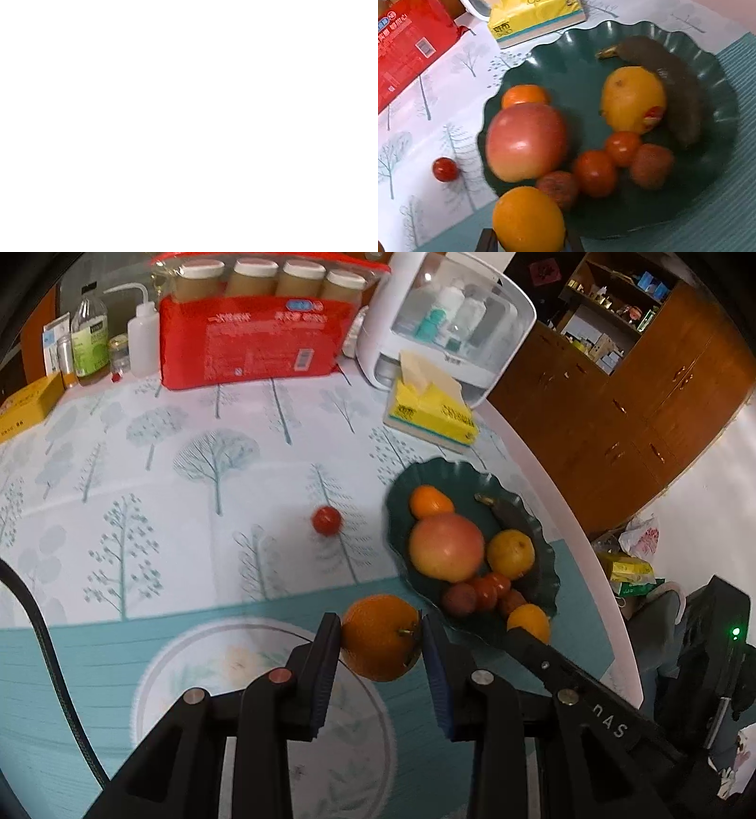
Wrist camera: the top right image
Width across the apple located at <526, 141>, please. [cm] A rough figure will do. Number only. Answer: 6
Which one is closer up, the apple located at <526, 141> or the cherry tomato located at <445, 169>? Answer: apple
